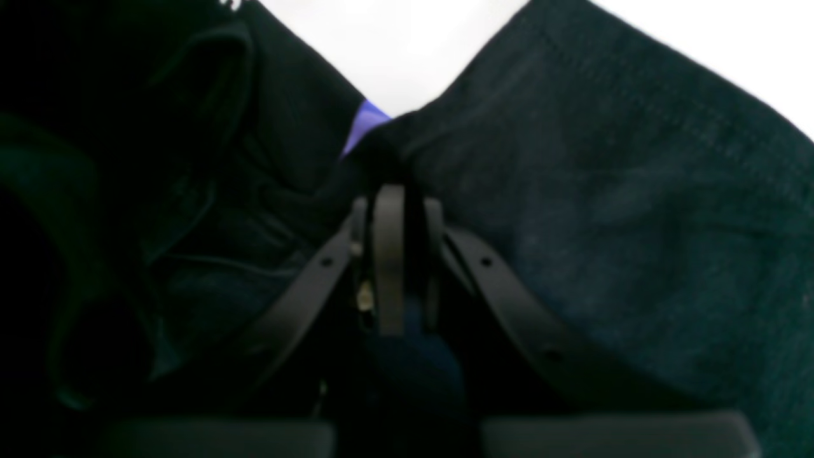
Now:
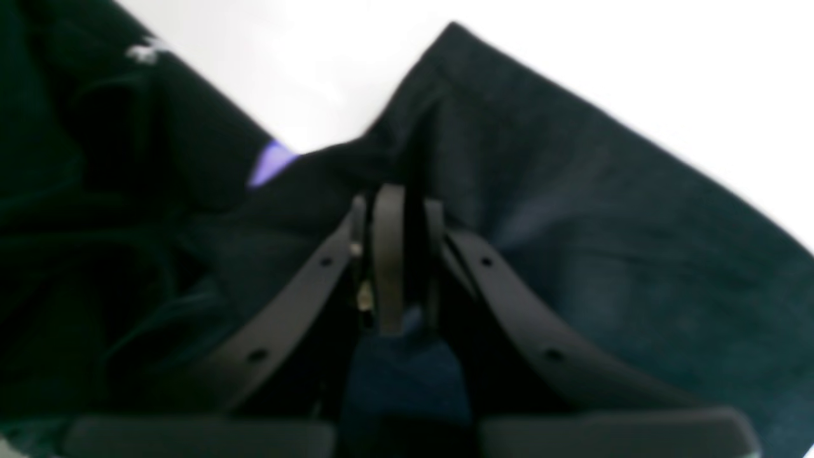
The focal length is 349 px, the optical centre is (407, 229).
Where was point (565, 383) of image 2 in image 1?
on the gripper
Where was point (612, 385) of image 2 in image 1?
on the gripper
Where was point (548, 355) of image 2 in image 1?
on the gripper
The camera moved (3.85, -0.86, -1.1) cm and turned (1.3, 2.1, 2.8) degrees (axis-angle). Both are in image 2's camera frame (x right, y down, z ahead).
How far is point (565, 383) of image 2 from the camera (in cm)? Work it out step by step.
Match in image 1: it moves with the camera, so can't triangulate
Depth by eye ~ 5.1 cm
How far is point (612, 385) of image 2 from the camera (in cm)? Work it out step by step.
Match in image 1: it moves with the camera, so can't triangulate
Depth by eye ~ 5.1 cm
